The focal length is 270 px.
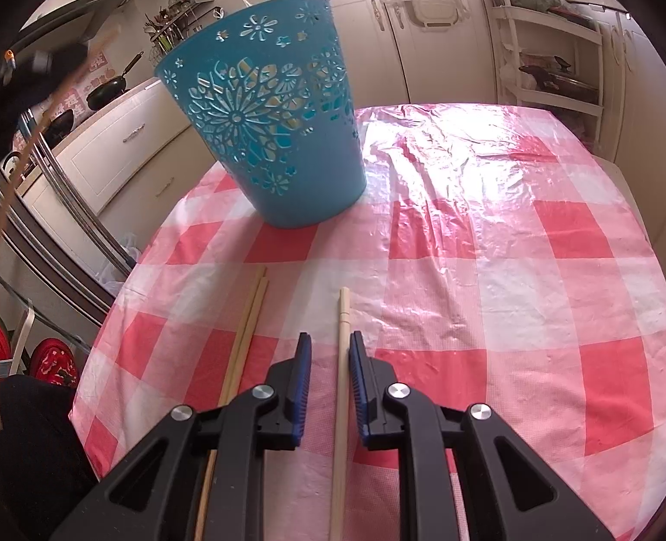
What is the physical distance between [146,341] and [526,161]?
1.192ft

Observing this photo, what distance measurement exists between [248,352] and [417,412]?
0.11 meters

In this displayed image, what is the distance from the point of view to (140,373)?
0.508 ft

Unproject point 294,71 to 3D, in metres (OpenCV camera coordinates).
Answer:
(-0.021, -0.108, 0.113)

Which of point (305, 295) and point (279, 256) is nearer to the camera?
point (305, 295)

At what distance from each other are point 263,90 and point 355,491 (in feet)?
0.65

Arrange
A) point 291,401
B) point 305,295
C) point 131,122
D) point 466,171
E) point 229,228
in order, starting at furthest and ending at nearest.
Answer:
point 131,122 → point 229,228 → point 466,171 → point 305,295 → point 291,401

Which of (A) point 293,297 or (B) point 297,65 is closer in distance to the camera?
(B) point 297,65

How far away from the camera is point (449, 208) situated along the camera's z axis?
6.69 inches

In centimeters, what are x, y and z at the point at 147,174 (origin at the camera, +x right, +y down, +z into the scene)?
(-86.9, -45.7, 96.4)

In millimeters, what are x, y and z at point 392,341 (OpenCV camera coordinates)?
(30, 35, 125)

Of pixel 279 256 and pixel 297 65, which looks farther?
pixel 279 256

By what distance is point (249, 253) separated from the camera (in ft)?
0.67

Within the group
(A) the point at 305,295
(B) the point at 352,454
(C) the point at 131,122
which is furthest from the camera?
(C) the point at 131,122

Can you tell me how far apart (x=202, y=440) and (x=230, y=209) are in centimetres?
23.9

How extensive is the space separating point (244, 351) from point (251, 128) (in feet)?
0.43

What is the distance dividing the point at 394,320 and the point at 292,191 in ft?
0.35

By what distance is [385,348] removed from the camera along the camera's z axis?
124 mm

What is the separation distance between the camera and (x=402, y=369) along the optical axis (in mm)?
114

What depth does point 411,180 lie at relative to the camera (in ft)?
0.66

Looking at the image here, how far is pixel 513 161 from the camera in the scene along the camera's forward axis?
7.19 inches

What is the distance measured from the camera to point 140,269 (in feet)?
0.82

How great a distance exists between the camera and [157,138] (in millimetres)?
953
